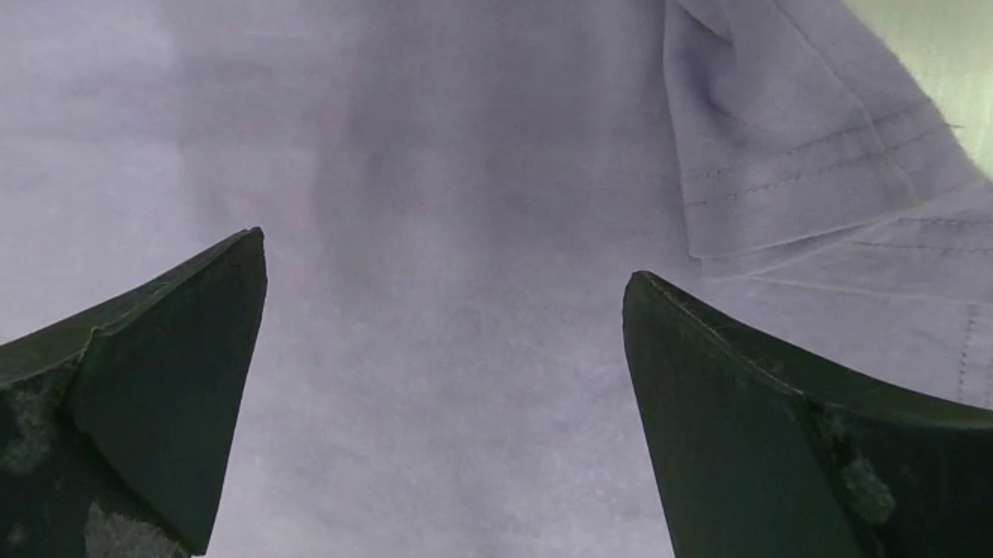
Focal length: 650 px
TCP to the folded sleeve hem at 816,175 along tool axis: 1.2 in
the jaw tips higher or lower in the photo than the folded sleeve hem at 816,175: lower
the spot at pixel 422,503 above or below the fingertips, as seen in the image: below
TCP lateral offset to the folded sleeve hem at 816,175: 3.8 in to the right
